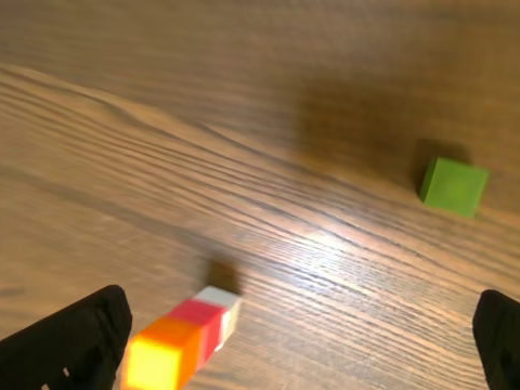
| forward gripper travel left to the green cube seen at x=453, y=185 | 4 in |
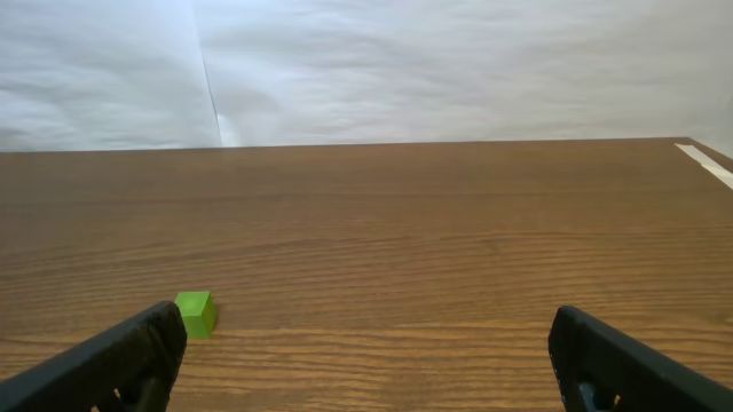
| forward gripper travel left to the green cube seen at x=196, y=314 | 6 in |
